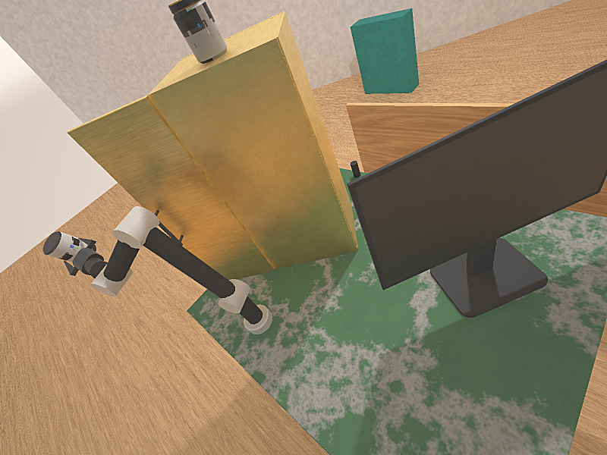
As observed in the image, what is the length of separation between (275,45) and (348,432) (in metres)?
0.802

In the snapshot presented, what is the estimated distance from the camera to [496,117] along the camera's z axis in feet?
1.491

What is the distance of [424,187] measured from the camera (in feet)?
1.667

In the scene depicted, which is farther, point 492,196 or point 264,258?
point 264,258

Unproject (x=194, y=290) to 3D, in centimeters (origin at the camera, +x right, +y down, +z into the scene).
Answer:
(-85.3, 49.0, 231.1)

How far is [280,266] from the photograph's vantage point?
3.373 feet

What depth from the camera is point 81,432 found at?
1.821 metres

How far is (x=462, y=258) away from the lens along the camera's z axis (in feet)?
2.642

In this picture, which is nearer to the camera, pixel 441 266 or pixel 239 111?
pixel 239 111

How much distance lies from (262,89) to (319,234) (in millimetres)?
454

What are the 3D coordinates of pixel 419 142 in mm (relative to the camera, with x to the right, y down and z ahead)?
(504, -369, 1276)

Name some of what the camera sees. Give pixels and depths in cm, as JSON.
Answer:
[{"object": "can", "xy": [64, 246], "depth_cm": 85.5}, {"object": "jar", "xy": [199, 29], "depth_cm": 56.8}, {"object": "monitor", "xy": [486, 193], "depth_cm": 55.8}]

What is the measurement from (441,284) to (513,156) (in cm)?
38.1

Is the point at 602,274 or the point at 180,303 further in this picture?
the point at 180,303

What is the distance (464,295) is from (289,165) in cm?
54.5

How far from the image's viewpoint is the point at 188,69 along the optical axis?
0.642 metres

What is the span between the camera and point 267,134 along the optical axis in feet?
2.200

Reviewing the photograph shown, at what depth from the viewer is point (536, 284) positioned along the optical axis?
696mm
